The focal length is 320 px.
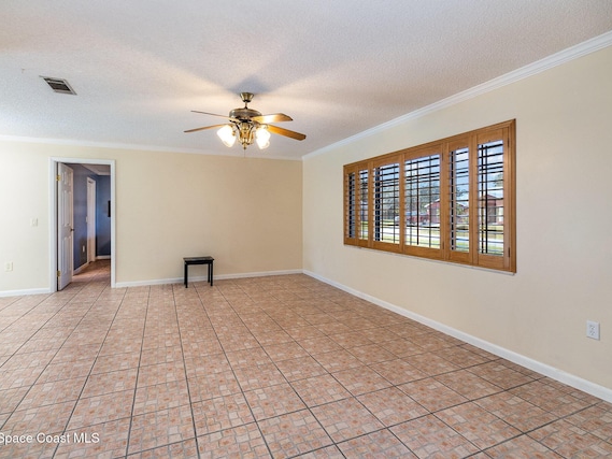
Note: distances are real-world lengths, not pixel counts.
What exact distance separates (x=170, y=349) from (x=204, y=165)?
3.77m

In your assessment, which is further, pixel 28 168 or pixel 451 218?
pixel 28 168

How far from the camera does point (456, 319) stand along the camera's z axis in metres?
3.32

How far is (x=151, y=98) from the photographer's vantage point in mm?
3187

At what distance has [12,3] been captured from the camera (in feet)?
5.79

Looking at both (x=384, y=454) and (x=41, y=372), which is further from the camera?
(x=41, y=372)

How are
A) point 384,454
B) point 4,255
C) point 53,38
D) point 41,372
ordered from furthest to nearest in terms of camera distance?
1. point 4,255
2. point 41,372
3. point 53,38
4. point 384,454

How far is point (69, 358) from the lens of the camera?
2750mm

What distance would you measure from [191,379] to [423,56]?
3.02 metres

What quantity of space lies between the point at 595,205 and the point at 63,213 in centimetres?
676

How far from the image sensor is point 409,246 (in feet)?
12.8

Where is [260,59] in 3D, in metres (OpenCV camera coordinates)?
(-0.34, -1.29, 2.42)

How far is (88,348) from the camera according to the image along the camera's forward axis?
2955mm

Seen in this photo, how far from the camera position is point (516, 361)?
2.76m

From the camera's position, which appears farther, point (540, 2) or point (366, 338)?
point (366, 338)

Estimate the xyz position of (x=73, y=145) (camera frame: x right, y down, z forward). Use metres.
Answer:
(-3.75, -1.36, 5.07)

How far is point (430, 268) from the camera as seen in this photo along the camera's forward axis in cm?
361

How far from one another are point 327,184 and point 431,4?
395 centimetres

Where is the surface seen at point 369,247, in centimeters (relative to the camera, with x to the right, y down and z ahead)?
(90, 26, 462)

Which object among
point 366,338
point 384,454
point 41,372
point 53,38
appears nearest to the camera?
point 384,454

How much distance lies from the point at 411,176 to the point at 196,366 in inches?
120

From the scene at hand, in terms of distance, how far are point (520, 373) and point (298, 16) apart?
10.0 ft

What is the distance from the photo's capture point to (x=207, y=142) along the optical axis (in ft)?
16.9
